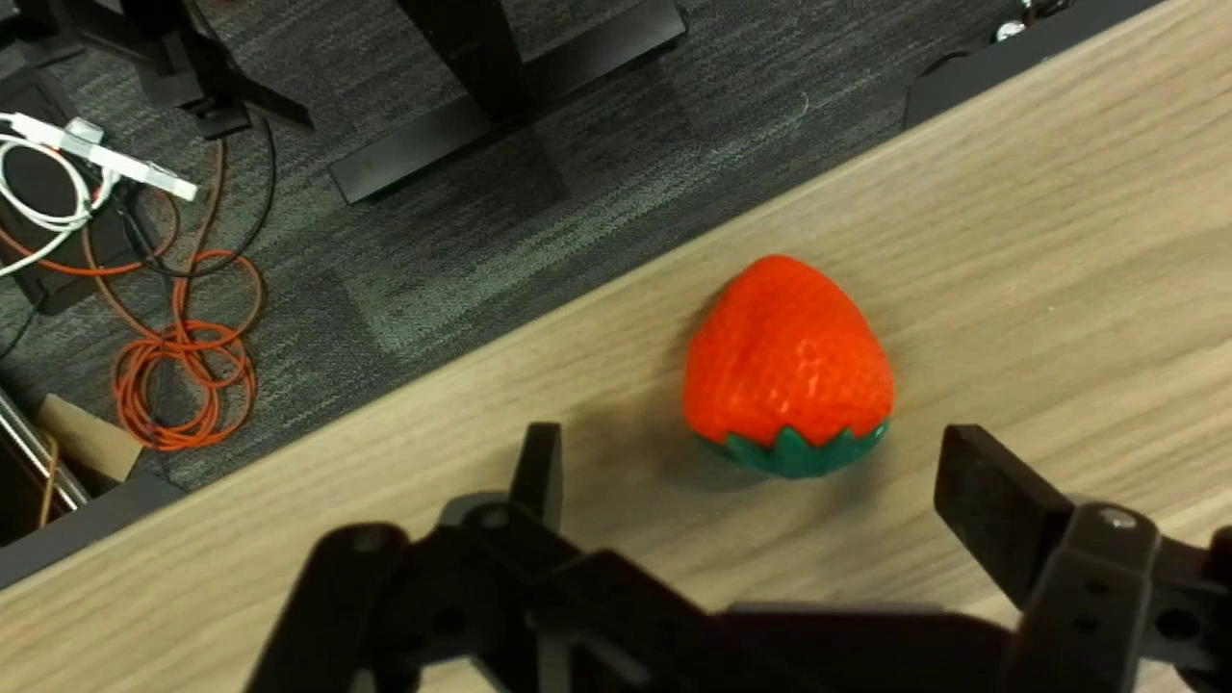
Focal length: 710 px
Prompt: Quick check: width of the strawberry @ column 789, row 381? Give it in m. Round it. Answer in JSON.
Response: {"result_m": 0.05}

